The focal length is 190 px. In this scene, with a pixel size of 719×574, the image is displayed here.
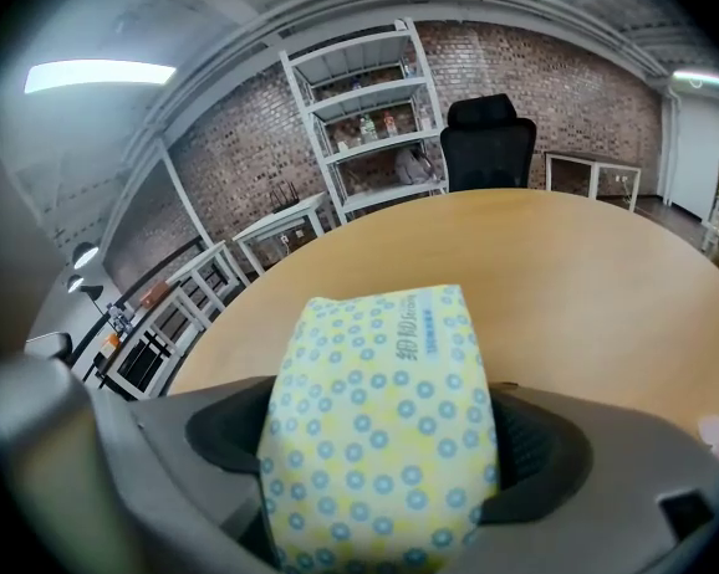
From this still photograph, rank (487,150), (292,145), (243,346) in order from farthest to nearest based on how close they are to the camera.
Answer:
(292,145) > (487,150) > (243,346)

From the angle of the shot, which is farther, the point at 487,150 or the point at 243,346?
the point at 487,150

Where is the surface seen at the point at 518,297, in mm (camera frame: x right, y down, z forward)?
(163, 10, 156)

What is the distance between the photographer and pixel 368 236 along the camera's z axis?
40.7 centimetres

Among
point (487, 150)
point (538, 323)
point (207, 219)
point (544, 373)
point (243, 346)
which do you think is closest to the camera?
point (544, 373)

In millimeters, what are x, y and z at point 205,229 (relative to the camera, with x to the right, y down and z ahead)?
(-2252, -847, 2318)

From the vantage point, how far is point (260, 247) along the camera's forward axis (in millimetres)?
2460

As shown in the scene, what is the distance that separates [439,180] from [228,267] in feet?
9.64

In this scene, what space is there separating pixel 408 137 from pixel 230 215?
91.24 inches

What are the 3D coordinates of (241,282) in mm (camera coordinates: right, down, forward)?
(-1827, -75, 2709)

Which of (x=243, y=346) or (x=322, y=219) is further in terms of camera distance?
(x=322, y=219)

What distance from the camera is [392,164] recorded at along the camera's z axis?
5.777ft

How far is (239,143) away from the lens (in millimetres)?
1680

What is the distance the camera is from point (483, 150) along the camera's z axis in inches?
27.67

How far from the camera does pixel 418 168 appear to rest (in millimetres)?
1341

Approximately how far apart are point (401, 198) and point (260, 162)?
1.64 meters

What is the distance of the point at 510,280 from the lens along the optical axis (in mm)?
177

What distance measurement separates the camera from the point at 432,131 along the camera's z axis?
3.583ft

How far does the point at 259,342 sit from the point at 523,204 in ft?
1.84

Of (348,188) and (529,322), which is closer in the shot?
(529,322)

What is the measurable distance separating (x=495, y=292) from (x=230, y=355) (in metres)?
0.34

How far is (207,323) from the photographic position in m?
1.25

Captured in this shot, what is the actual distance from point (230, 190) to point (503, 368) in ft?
9.39
